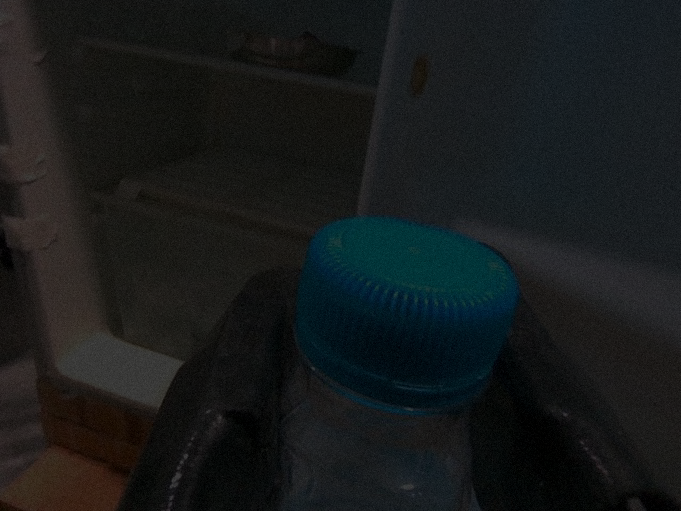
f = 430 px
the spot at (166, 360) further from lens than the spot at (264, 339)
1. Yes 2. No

1

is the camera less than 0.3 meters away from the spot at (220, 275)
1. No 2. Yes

1

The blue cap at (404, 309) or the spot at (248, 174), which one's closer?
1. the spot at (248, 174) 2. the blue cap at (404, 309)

2

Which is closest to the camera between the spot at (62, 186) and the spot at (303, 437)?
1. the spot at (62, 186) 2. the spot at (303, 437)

2

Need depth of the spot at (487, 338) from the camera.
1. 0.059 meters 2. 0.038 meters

1

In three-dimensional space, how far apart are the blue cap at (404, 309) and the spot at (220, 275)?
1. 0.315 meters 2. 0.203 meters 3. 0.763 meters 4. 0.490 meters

4

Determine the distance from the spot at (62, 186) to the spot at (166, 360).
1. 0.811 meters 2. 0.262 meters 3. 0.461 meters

2

